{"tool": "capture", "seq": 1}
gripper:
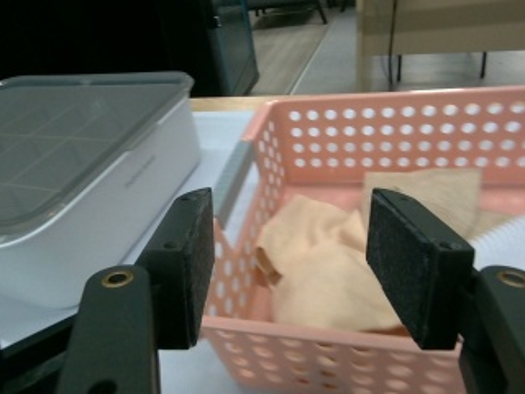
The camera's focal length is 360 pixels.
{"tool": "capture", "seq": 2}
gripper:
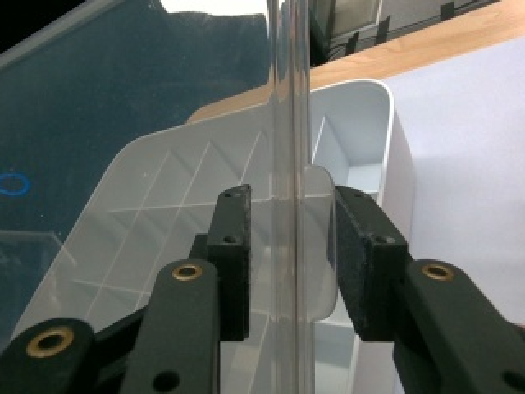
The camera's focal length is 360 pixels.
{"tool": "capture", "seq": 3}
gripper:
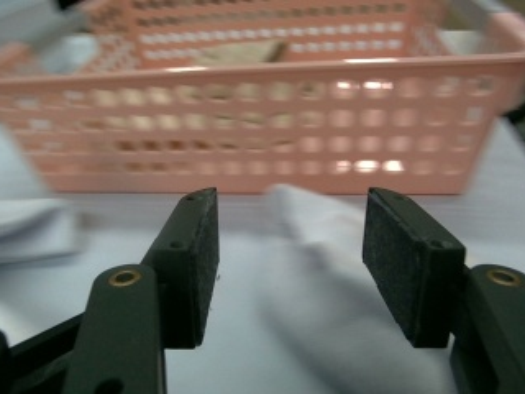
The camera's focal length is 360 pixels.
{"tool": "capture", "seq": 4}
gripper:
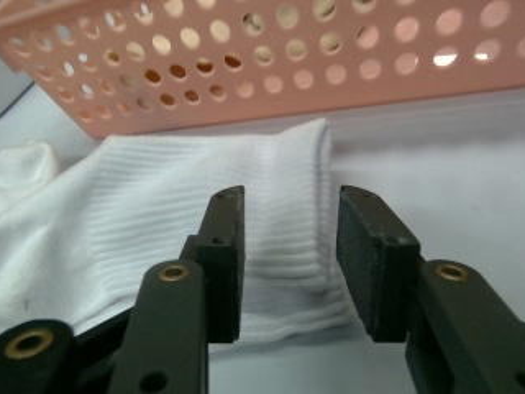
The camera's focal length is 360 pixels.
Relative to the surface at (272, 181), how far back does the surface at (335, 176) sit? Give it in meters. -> 0.02
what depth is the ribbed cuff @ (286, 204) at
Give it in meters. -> 0.12
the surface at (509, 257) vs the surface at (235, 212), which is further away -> surface at (509, 257)
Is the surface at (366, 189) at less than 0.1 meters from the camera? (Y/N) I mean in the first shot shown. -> N.
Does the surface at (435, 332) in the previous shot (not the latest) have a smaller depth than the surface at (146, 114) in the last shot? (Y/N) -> Y.
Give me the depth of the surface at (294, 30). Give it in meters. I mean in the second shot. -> 0.09
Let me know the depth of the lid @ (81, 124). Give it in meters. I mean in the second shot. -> 0.21
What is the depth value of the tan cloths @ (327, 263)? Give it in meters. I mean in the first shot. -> 0.24
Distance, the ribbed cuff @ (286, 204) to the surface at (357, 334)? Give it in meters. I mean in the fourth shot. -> 0.05
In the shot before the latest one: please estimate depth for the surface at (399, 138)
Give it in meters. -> 0.18
